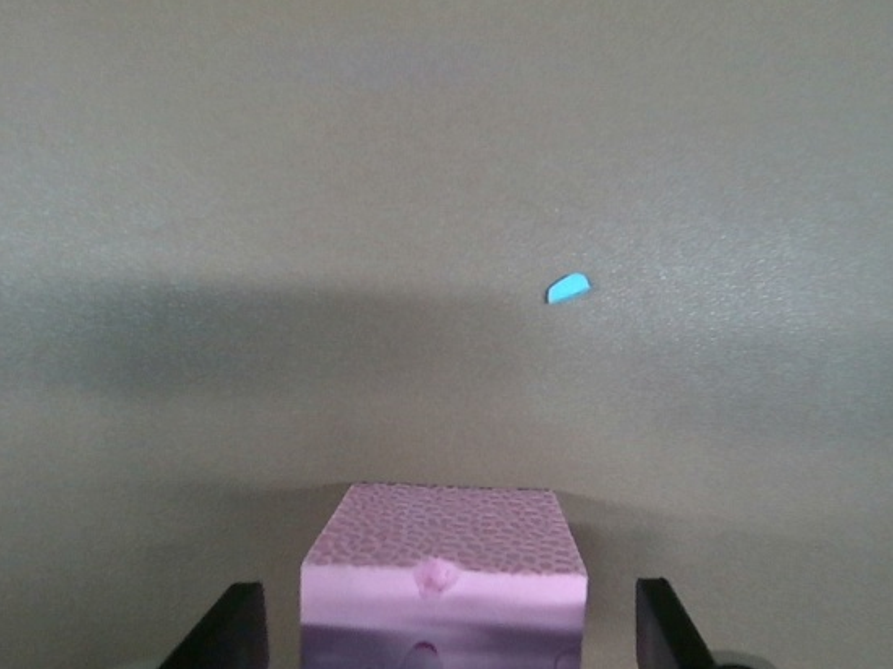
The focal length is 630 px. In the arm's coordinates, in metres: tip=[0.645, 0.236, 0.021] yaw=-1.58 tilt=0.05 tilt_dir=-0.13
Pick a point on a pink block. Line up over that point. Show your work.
Pink block: at (447, 617)
Going straight down, the gripper lands at: (452, 588)
Gap right in the picture ≈ 0.001 m
Gap up in the picture ≈ 0.009 m (measured parallel to the ground, though from here the point appears below the landing spot)
Picture right, in the arm's axes = (cos(yaw), sin(yaw)) = (cos(-1.58), sin(-1.58)) = (-0.009, -1.000)
Picture up, in the arm's axes = (-sin(yaw), cos(yaw)) = (1.000, -0.009)
Move = gap right · picture right + gap up · picture up = 0.001 · (-0.009, -1.000) + 0.009 · (1.000, -0.009) = (0.009, -0.001) m
Target = tip + move = (0.645, 0.236) + (0.009, -0.001) = (0.654, 0.235) m
Distance to move = √(0.009² + (-0.001)²) = 0.009 m
Already lined up (within 0.02 m)? 0.009 < 0.02, so yes
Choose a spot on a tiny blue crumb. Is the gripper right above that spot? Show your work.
Tiny blue crumb: at (567, 288)
Going straight down, the gripper lands at: (452, 588)
Gap right in the picture ≈ 0.033 m
Gap up in the picture ≈ 0.078 m
Picture right, in the arm's axes = (cos(yaw), sin(yaw)) = (cos(-1.58), sin(-1.58)) = (-0.009, -1.000)
Picture up, in the arm's axes = (-sin(yaw), cos(yaw)) = (1.000, -0.009)
Move = gap right · picture right + gap up · picture up = 0.033 · (-0.009, -1.000) + 0.078 · (1.000, -0.009) = (0.078, -0.034) m
Target = tip + move = (0.645, 0.236) + (0.078, -0.034) = (0.723, 0.202) m
Distance to move = √(0.078² + (-0.034)²) = 0.085 m
Lined up (within 0.02 m)? 0.085 ≥ 0.02, so no
